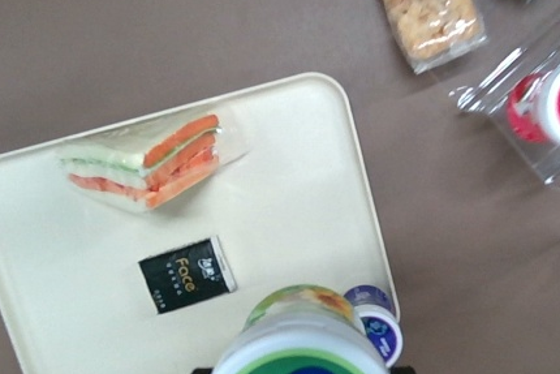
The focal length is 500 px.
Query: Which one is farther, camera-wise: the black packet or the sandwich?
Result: The black packet
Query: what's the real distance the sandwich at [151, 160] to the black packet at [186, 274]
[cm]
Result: 12.4 cm
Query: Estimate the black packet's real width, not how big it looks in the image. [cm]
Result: 7.2 cm
